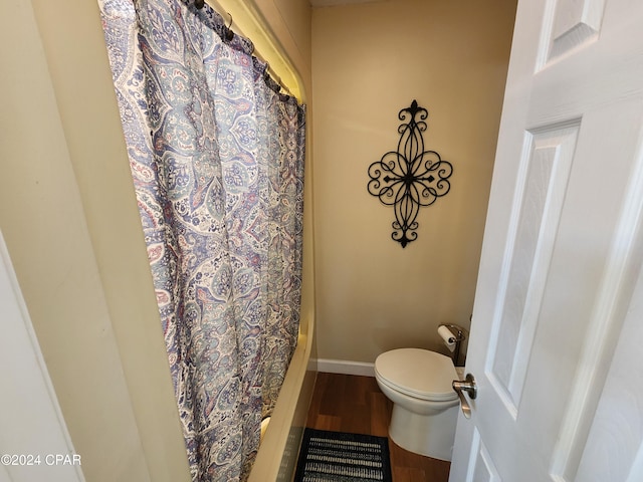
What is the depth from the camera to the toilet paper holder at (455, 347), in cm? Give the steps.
Edge pixels: (455, 324), (455, 366)
Actual size parallel to the image plane ~ 27.2 cm
Apparent size = 366 - 324 = 42 px
Focal length ~ 260 px
Depth = focal length * actual size / apparent size = 260 * 27.2 / 42 = 168.4 cm
